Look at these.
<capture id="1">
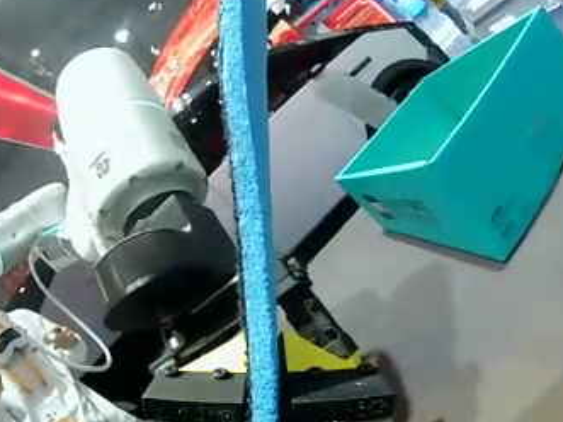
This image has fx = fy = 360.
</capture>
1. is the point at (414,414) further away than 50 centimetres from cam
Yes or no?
no
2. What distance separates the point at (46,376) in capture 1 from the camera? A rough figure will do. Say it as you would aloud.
ninety-nine centimetres
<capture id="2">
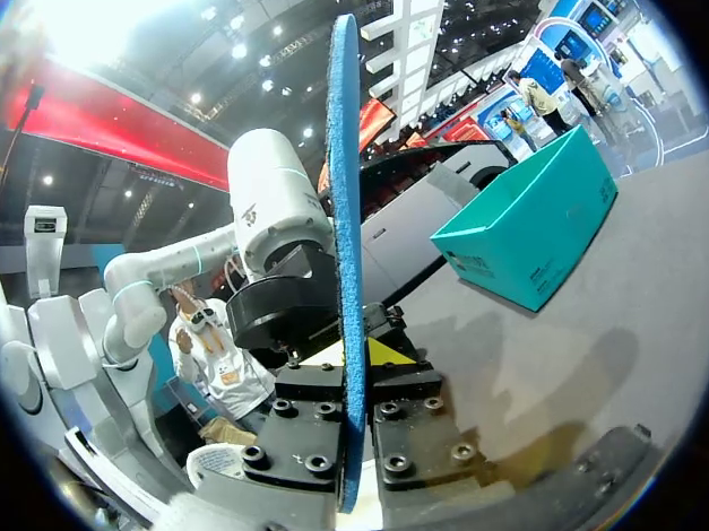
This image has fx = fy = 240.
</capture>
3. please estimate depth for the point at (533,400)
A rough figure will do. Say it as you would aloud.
fifteen centimetres
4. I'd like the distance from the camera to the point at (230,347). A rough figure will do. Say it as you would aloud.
one hundred seventeen centimetres
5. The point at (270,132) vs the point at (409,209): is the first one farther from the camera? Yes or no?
no
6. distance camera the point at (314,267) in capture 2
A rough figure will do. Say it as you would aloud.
nineteen centimetres
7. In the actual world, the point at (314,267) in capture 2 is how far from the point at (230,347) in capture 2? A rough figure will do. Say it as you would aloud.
one hundred twenty-seven centimetres
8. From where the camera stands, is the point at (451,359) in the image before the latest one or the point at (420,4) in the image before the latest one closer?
the point at (451,359) in the image before the latest one
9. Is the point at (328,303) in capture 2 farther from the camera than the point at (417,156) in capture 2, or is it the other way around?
the point at (417,156) in capture 2
